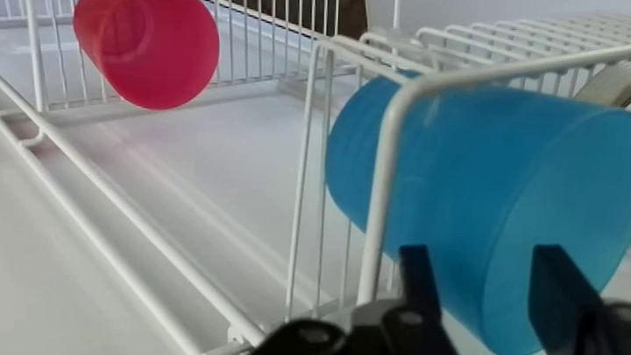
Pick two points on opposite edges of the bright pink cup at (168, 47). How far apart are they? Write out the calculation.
Actual size ≈ 8.9 cm
Edge pixels: (78, 41), (218, 51)
Size in pixels = sqrt((218 - 78)^2 + (51 - 41)^2) = 140 px
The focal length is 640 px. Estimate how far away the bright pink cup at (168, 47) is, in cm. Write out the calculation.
Distance from the camera = focal length * actual size / size in pixels = 640 * 8.9 / 140 = 40.7 cm
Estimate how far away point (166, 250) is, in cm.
34.4
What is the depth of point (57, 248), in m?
0.34
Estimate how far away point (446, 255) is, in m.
0.19
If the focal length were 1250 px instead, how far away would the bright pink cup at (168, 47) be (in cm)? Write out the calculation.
Distance from the camera = focal length * actual size / size in pixels = 1250 * 8.9 / 140 = 79.5 cm
